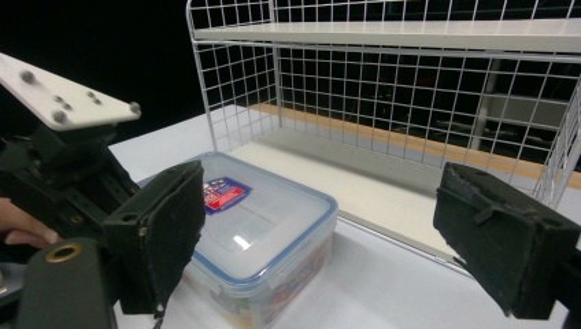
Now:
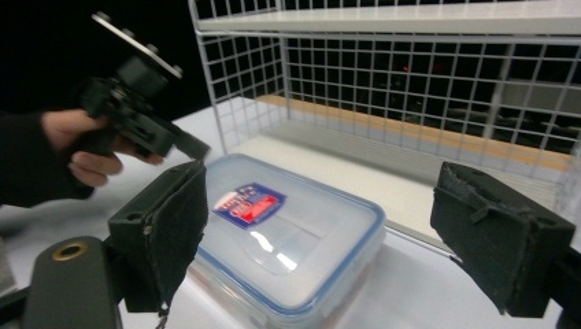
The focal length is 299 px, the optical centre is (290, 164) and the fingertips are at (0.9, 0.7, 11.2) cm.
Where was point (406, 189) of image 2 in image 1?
[390, 195]
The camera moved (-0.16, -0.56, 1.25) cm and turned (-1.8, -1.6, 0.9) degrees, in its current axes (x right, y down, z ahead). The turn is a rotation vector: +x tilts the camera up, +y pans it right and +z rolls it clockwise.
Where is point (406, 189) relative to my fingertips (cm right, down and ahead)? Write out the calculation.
In image 1: (390, 195)
Lens distortion: small
Corrected for the turn = (390, 195) rotated by (1.8, 1.6, -0.9) degrees = (399, 184)
Shift in x = 399 - 406 = -7 px, too small to triangulate
Depth by eye ≈ 34.9 cm
Right of the camera = (x - centre x) * depth / focal length = (406 - 290) * 34.9 / 299 = 13.5 cm
Down from the camera = (y - centre y) * depth / focal length = (189 - 164) * 34.9 / 299 = 2.9 cm
From the fingertips = (right, down, depth) - fingertips = (13.5, 2.9, 34.9) - (0.9, 0.7, 11.2) = (12.6, 2.2, 23.7) cm
Between the fingers? no
